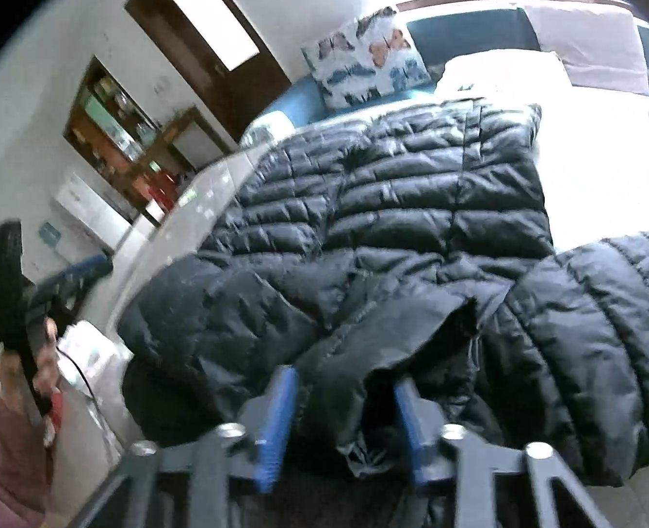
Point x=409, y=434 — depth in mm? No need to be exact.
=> 72
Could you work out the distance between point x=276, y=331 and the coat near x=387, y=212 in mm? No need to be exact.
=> 136
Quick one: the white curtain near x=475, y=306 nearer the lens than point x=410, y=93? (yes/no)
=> no white curtain visible
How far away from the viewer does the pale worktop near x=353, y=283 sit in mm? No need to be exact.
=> not in view
